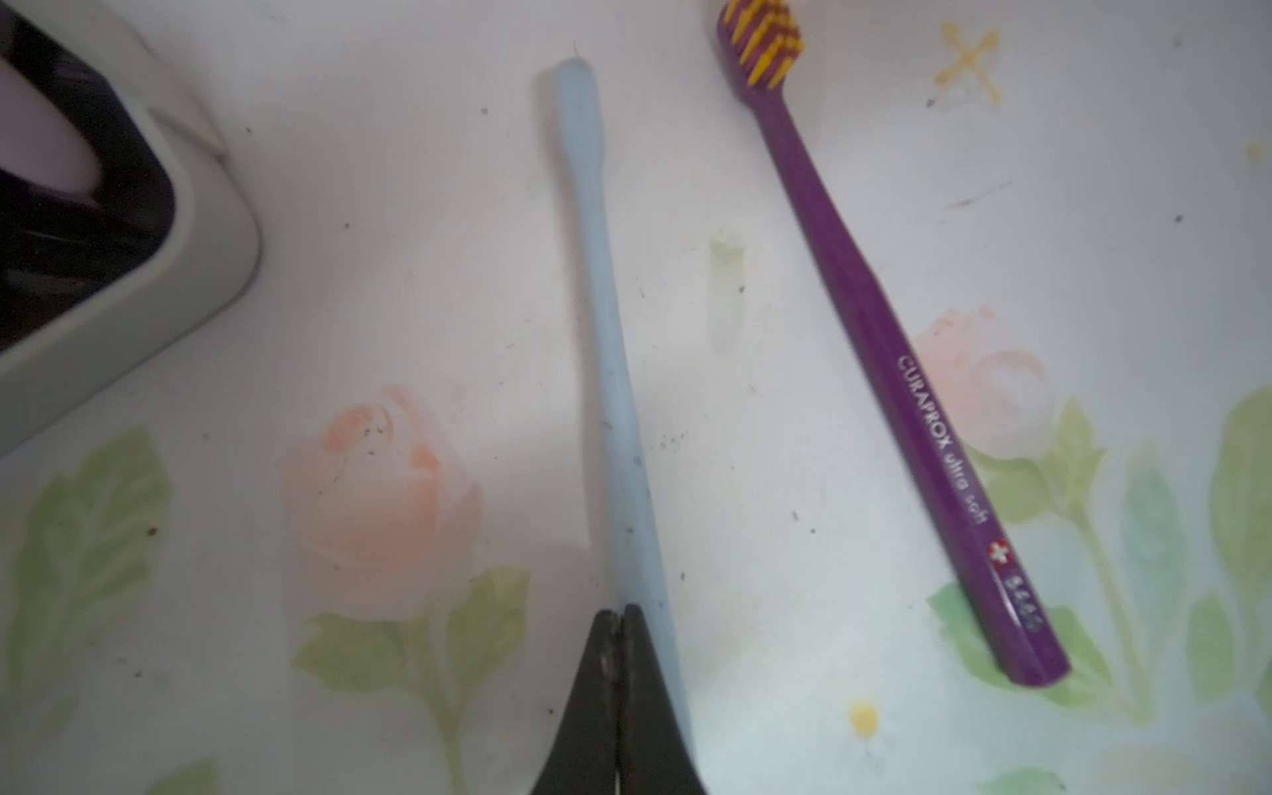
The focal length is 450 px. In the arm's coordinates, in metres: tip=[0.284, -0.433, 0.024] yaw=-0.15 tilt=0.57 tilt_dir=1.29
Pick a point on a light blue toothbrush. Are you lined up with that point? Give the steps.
Light blue toothbrush: pixel (633, 534)
Spot straight below the gripper: (618, 611)
Offset right in the image ≈ 0.005 m
Offset up in the image ≈ 0.017 m
Image right, in the arm's axes = (cos(yaw), sin(yaw)) = (cos(-0.15), sin(-0.15)) = (0.989, -0.149)
Image up, in the arm's axes = (-sin(yaw), cos(yaw)) = (0.149, 0.989)
Move = offset right × image right + offset up × image up = 0.005 × (0.989, -0.149) + 0.017 × (0.149, 0.989) = (0.007, 0.016) m
Goal = tip + move = (0.284, -0.433) + (0.007, 0.016) = (0.291, -0.417) m
Distance to move = √(0.007² + 0.016²) = 0.017 m
Lined up (within 0.02 m)? 0.017 < 0.02, so yes
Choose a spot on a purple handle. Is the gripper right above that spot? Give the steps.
Purple handle: pixel (1031, 658)
Spot straight below the gripper: (618, 611)
Offset right in the image ≈ 0.100 m
Offset up in the image ≈ -0.011 m
Image right, in the arm's axes = (cos(yaw), sin(yaw)) = (cos(-0.15), sin(-0.15)) = (0.989, -0.149)
Image up, in the arm's axes = (-sin(yaw), cos(yaw)) = (0.149, 0.989)
Move = offset right × image right + offset up × image up = 0.100 × (0.989, -0.149) + (-0.011) × (0.149, 0.989) = (0.097, -0.026) m
Goal = tip + move = (0.284, -0.433) + (0.097, -0.026) = (0.381, -0.459) m
Distance to move = √(0.097² + (-0.026)²) = 0.100 m
Lined up (within 0.02 m)? 0.100 ≥ 0.02, so no
